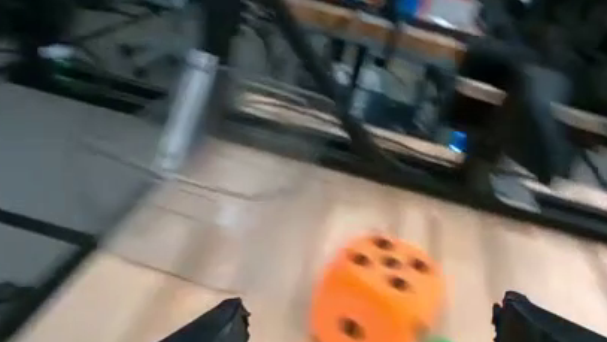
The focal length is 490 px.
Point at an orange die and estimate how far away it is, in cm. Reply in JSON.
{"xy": [376, 299], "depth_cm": 34.3}
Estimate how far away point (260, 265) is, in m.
0.457
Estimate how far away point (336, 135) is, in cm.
66.7
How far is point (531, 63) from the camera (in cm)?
28.8
